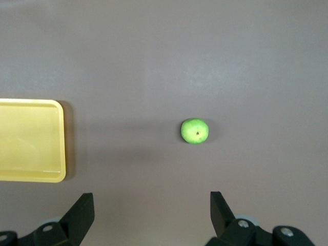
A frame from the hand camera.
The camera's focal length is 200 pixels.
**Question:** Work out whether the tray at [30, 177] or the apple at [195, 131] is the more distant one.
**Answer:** tray

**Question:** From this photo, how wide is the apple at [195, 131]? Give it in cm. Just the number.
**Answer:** 7.9

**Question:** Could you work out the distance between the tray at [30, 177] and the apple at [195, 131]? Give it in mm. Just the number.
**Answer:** 547

